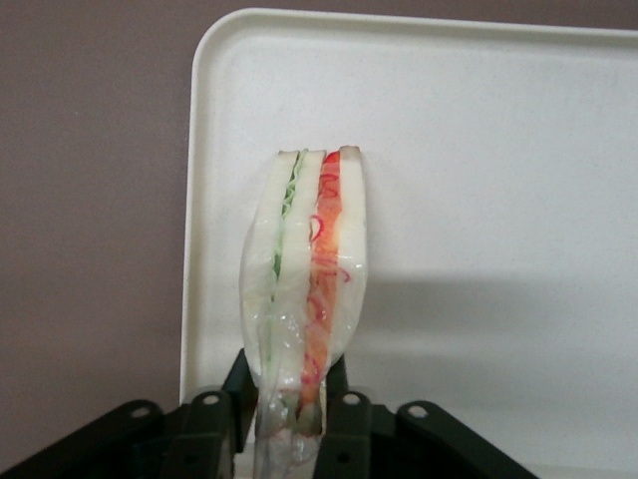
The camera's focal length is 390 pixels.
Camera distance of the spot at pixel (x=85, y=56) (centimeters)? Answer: 22.0 centimeters
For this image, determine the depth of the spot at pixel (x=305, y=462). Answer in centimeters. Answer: 12.6 centimeters
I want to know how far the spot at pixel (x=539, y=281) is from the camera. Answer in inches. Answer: 8.7 inches
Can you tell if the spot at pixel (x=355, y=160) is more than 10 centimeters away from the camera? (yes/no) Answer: yes
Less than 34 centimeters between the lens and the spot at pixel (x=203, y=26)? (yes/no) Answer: yes
